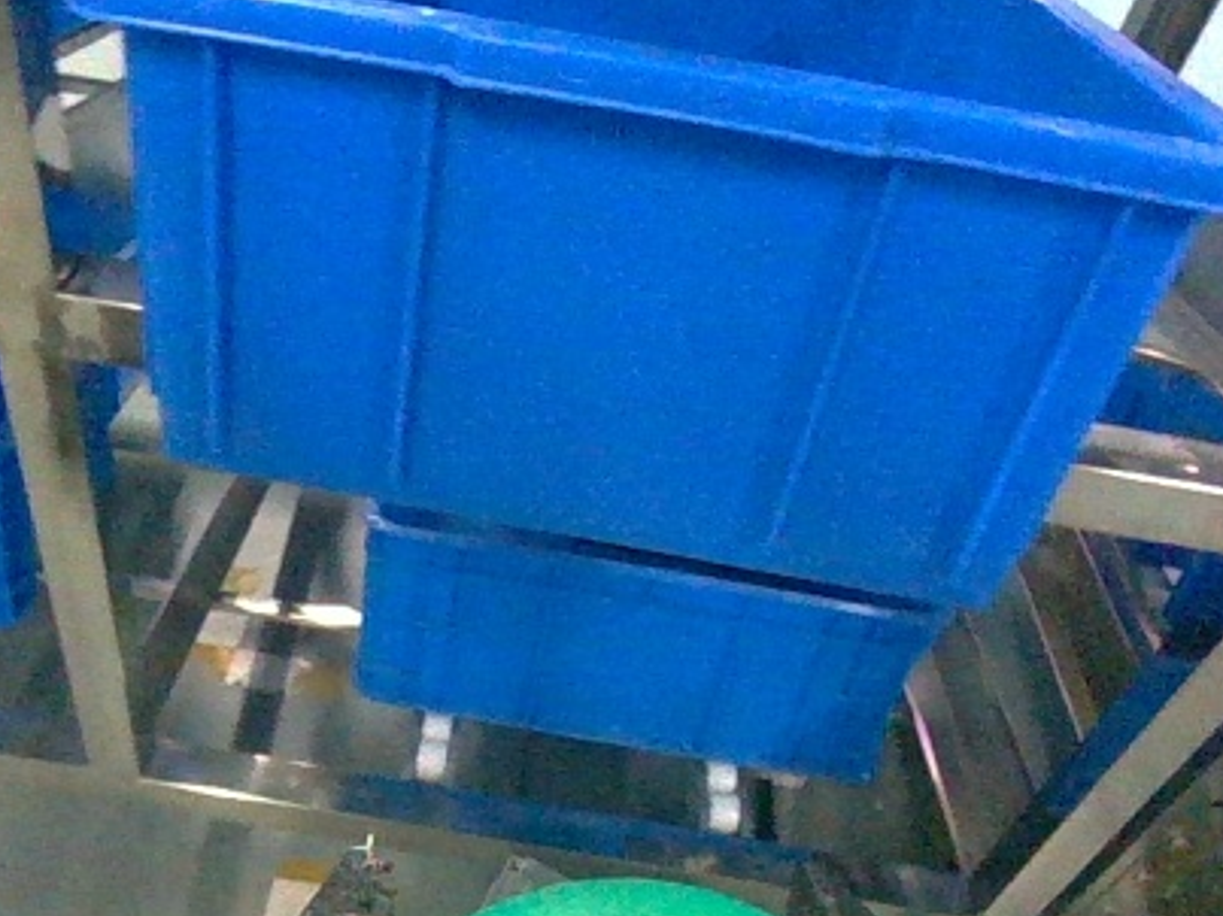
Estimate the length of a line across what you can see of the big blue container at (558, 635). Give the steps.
True size ≈ 39.7 cm
Edges: (366, 600), (897, 698)
Size in the image = √((897 − 366)² + (698 − 600)²) = 540 px
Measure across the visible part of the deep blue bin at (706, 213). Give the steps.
True size ≈ 31.2 cm
Edges: (135, 108), (1156, 296)
Size in the image = √((1156 − 135)² + (296 − 108)²) = 1038 px
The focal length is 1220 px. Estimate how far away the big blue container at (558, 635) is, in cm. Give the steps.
Distance = focal length × true size ÷ size in the image = 1220 × 39.7 ÷ 540 = 89.7 cm
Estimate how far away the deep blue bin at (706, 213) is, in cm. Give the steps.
Distance = focal length × true size ÷ size in the image = 1220 × 31.2 ÷ 1038 = 36.7 cm
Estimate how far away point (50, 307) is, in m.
0.574
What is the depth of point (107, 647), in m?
0.771
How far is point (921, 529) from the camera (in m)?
0.421
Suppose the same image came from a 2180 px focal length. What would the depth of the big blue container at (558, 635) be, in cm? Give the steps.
Distance = focal length × true size ÷ size in the image = 2180 × 39.7 ÷ 540 = 160.3 cm
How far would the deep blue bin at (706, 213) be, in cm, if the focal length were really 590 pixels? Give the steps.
Distance = focal length × true size ÷ size in the image = 590 × 31.2 ÷ 1038 = 17.7 cm
